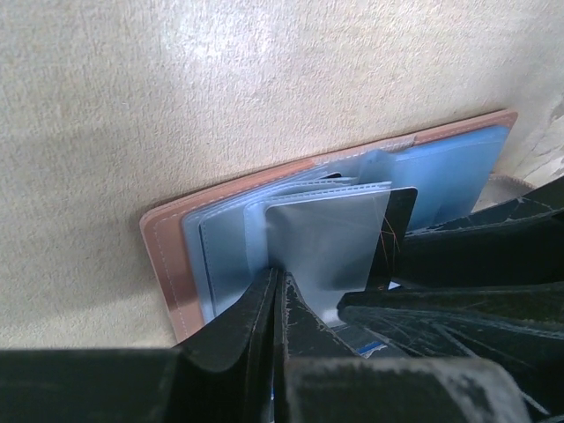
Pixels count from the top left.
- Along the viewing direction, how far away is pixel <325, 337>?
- 8.2 cm.
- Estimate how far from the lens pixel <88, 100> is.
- 8.6 cm.
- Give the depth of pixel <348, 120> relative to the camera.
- 12.5 cm.
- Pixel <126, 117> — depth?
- 9.2 cm.
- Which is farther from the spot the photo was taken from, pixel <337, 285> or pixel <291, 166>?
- Pixel <337, 285>.
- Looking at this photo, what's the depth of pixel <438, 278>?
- 16.0 cm.
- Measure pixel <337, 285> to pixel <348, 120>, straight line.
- 6.8 cm.
